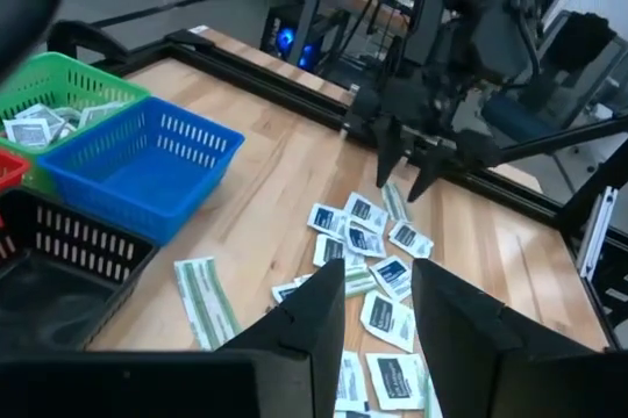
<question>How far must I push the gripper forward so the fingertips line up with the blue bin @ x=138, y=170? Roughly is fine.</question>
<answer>29 cm.</answer>
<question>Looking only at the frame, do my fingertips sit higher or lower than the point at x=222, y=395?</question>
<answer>Higher.</answer>
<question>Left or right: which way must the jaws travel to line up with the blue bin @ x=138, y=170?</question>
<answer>Left.</answer>
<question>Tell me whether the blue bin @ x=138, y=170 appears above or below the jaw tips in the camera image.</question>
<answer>Above.</answer>
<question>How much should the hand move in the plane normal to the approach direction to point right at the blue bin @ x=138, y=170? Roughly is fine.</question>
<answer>Left by 23 cm; down by 4 cm.</answer>
